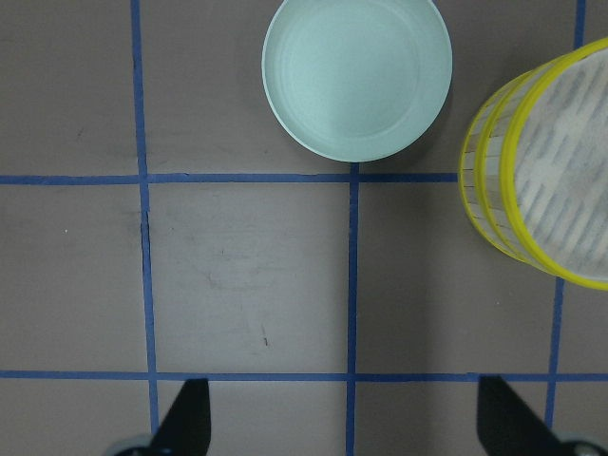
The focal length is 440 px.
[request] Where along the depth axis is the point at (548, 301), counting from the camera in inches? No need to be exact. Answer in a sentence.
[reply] It's about 20 in away.
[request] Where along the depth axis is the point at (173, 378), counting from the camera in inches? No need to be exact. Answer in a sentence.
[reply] It's about 21 in away.
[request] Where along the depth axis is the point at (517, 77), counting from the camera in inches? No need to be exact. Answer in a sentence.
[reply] It's about 19 in away.
